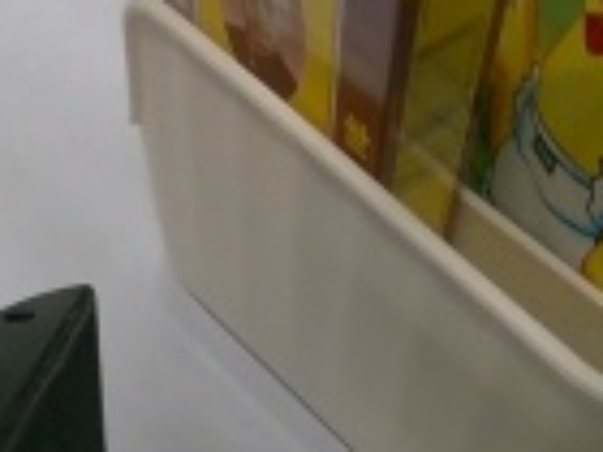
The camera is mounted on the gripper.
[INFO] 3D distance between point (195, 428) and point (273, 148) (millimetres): 85
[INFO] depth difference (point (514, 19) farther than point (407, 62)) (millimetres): 35
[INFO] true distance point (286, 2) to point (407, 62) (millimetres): 23
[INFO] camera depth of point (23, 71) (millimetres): 283
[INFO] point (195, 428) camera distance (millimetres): 210
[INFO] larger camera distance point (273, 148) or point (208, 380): point (208, 380)
